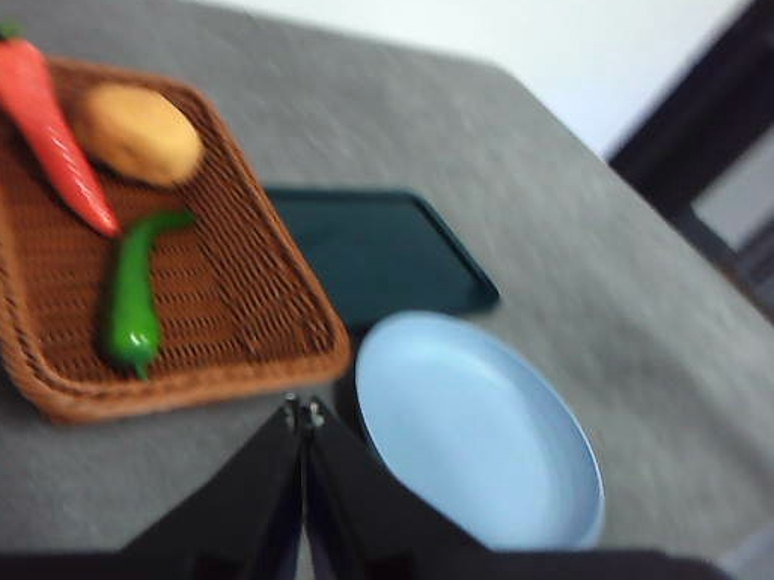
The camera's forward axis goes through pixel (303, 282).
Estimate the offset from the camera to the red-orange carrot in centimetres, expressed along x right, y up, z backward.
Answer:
-16.3, 10.4, -43.2
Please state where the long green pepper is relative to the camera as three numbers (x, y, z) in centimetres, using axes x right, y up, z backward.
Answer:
-9.5, -1.2, -38.5
